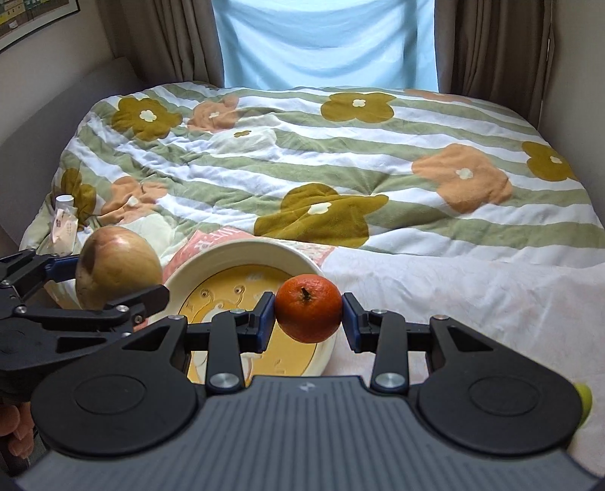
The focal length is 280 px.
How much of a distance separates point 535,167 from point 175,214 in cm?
110.7

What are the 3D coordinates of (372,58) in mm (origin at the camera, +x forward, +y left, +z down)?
(1195, -335, -874)

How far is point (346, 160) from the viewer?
76.2cm

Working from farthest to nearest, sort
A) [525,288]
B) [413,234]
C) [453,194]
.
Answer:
[453,194]
[413,234]
[525,288]

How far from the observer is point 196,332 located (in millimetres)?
87

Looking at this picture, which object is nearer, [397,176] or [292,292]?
[292,292]

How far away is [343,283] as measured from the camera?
30.7 centimetres

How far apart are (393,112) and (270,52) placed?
819mm

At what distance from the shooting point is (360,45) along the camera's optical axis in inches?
45.60

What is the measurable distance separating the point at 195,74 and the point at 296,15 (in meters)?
0.628

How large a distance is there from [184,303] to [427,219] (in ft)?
1.699

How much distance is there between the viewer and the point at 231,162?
0.837 metres

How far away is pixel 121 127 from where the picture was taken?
2.947 feet

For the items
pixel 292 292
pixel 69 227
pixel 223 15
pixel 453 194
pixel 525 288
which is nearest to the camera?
pixel 292 292

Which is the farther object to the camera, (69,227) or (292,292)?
(69,227)

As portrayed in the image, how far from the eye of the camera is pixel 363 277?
1.015ft

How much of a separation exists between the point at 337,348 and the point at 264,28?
1489 millimetres

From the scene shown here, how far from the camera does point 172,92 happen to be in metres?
1.169

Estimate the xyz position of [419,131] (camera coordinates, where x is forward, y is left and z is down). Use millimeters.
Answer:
(814, -364, -324)

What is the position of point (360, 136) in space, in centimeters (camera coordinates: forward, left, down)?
(82.8, -17.0, -29.6)

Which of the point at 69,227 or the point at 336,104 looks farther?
the point at 336,104

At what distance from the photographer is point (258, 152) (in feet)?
2.779

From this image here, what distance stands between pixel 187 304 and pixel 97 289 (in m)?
0.172
